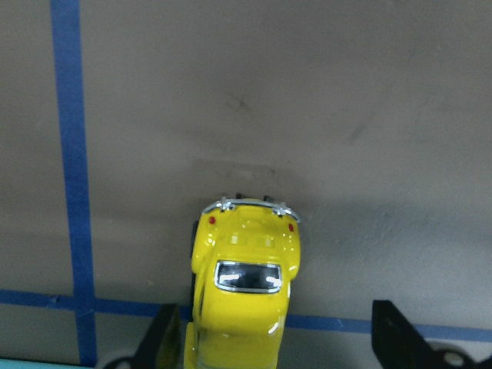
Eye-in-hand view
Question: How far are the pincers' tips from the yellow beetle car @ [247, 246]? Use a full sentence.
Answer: Right now, the yellow beetle car is 4.2 centimetres from the gripper tips.

